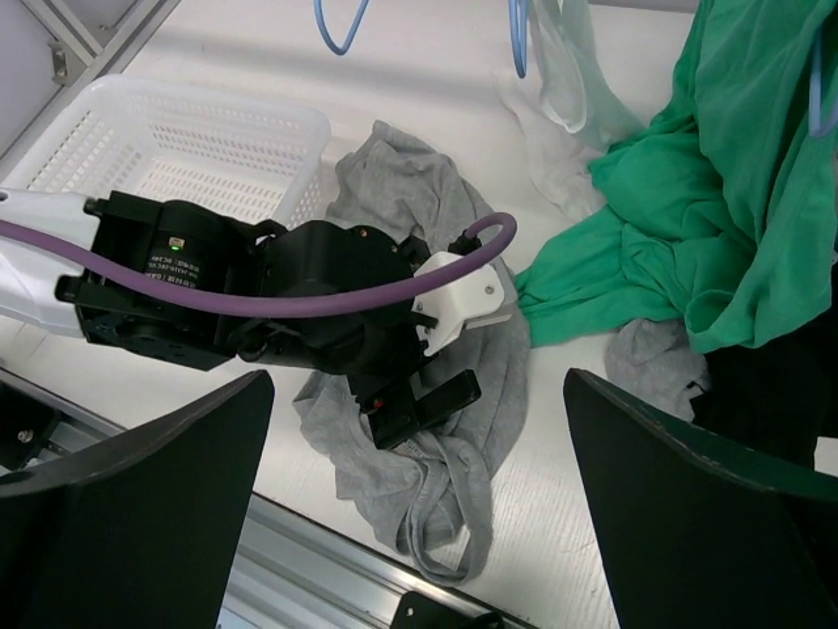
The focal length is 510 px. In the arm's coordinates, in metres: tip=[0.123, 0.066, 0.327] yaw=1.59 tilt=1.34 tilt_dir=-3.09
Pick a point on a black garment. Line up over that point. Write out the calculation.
Black garment: pixel (773, 399)
Where the gripper would land: (483, 501)
Gap right in the picture ≈ 0.222 m
Gap up in the picture ≈ 0.062 m
Picture right, in the arm's axes = (cos(yaw), sin(yaw)) = (cos(1.59), sin(1.59)) = (-0.019, 1.000)
Picture up, in the arm's axes = (-sin(yaw), cos(yaw)) = (-1.000, -0.019)
Move = gap right × picture right + gap up × picture up = 0.222 × (-0.019, 1.000) + 0.062 × (-1.000, -0.019) = (-0.066, 0.221) m
Goal = tip + move = (0.123, 0.066) + (-0.066, 0.221) = (0.057, 0.287) m
Length of the move = √((-0.066)² + 0.221²) = 0.231 m
Lined up to begin with (within 0.02 m)? 0.231 ≥ 0.02, so no
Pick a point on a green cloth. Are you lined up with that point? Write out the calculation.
Green cloth: pixel (711, 235)
Where the gripper would land: (483, 501)
Gap right in the picture ≈ 0.200 m
Gap up in the picture ≈ 0.190 m
Picture right, in the arm's axes = (cos(yaw), sin(yaw)) = (cos(1.59), sin(1.59)) = (-0.019, 1.000)
Picture up, in the arm's axes = (-sin(yaw), cos(yaw)) = (-1.000, -0.019)
Move = gap right × picture right + gap up × picture up = 0.200 × (-0.019, 1.000) + 0.190 × (-1.000, -0.019) = (-0.194, 0.196) m
Goal = tip + move = (0.123, 0.066) + (-0.194, 0.196) = (-0.071, 0.262) m
Length of the move = √((-0.194)² + 0.196²) = 0.276 m
Lined up (within 0.02 m)? 0.276 ≥ 0.02, so no
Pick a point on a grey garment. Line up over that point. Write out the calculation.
Grey garment: pixel (652, 363)
Where the gripper would land: (483, 501)
Gap right in the picture ≈ 0.154 m
Gap up in the picture ≈ 0.110 m
Picture right, in the arm's axes = (cos(yaw), sin(yaw)) = (cos(1.59), sin(1.59)) = (-0.019, 1.000)
Picture up, in the arm's axes = (-sin(yaw), cos(yaw)) = (-1.000, -0.019)
Move = gap right × picture right + gap up × picture up = 0.154 × (-0.019, 1.000) + 0.110 × (-1.000, -0.019) = (-0.113, 0.152) m
Goal = tip + move = (0.123, 0.066) + (-0.113, 0.152) = (0.010, 0.218) m
Length of the move = √((-0.113)² + 0.152²) = 0.189 m
Lined up to begin with (within 0.02 m)? 0.189 ≥ 0.02, so no
